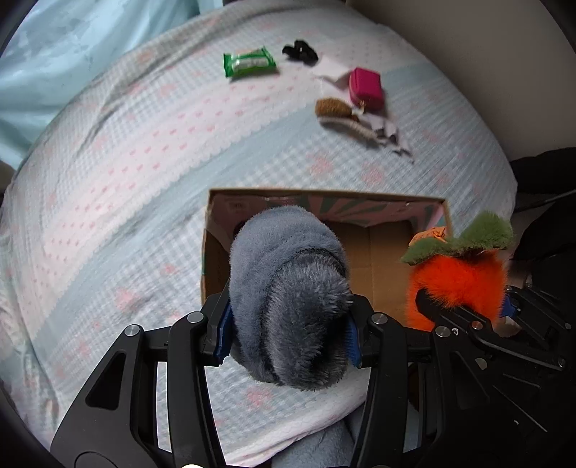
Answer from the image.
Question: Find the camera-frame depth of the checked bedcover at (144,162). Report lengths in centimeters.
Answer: 33.7 cm

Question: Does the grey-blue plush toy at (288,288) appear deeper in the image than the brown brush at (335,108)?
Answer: no

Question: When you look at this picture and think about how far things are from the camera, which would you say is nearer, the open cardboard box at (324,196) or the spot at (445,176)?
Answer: the open cardboard box at (324,196)

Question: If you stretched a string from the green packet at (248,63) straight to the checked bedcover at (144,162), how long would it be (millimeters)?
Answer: 285 mm

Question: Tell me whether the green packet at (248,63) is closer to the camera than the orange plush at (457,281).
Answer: no

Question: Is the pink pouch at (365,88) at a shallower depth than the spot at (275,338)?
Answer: no

